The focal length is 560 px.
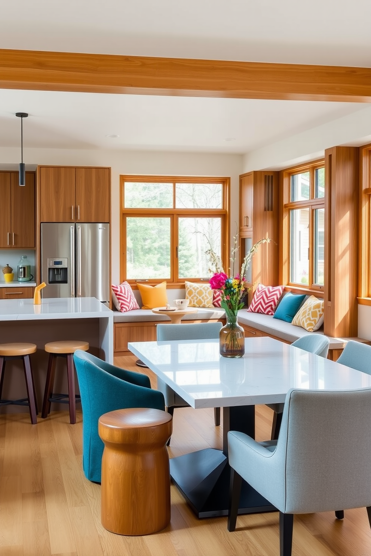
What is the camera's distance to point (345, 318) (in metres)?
5.68

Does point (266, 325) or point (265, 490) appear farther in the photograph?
point (266, 325)

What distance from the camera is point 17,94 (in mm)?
4668

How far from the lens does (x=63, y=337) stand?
4.70 metres

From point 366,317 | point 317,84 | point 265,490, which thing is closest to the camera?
point 265,490

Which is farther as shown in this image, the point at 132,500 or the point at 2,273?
the point at 2,273

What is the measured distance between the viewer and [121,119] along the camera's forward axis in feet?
18.5

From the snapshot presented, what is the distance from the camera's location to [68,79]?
3488 millimetres

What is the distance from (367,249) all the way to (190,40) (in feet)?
10.3

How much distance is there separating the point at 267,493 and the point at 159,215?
6117mm

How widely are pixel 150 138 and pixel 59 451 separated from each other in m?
4.09

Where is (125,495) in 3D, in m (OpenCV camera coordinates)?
(-0.28, 1.01, 2.60)

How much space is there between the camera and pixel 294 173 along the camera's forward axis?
7250 mm

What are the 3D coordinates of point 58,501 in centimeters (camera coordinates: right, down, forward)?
(-68, 119, 301)

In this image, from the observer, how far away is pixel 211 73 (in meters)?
3.66

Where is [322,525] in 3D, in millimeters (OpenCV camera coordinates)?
(666, 1200, 2727)

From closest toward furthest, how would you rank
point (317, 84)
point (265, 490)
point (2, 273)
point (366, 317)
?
1. point (265, 490)
2. point (317, 84)
3. point (366, 317)
4. point (2, 273)

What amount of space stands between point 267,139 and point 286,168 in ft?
2.26

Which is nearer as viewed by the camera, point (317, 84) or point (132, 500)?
point (132, 500)

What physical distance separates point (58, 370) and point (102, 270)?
259 centimetres

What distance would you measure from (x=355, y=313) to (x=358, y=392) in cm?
381

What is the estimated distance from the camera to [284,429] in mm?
2088

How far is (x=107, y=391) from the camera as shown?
307cm
